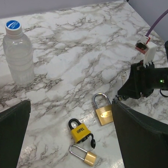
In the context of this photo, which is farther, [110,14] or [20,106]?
[110,14]

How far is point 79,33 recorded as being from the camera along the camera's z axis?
603mm

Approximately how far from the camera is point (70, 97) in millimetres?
457

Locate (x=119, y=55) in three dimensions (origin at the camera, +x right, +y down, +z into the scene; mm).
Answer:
(144, -117, 601)

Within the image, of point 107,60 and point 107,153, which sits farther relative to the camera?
point 107,60

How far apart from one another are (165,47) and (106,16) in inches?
17.95

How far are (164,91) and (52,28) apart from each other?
500 millimetres

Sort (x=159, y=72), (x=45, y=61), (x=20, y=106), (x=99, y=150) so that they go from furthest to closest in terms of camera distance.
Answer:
(x=45, y=61), (x=99, y=150), (x=159, y=72), (x=20, y=106)

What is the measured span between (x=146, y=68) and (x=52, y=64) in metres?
0.29

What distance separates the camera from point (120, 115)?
0.402 feet

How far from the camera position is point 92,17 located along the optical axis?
67.4cm

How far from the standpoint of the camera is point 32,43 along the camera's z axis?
519 millimetres

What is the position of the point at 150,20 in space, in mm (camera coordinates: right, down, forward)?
(352, -336, 786)

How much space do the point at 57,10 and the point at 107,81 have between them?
395 millimetres

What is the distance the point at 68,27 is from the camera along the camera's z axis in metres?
0.60

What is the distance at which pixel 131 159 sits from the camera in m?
0.10

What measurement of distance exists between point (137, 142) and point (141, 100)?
464 millimetres

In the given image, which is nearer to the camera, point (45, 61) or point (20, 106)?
point (20, 106)

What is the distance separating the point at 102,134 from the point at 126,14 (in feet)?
2.03

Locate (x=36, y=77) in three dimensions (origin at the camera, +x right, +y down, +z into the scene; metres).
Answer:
(-0.152, -0.021, 0.459)

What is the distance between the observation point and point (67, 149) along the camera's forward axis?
384mm

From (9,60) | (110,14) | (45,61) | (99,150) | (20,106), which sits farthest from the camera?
(110,14)

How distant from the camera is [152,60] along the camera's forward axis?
0.42 m
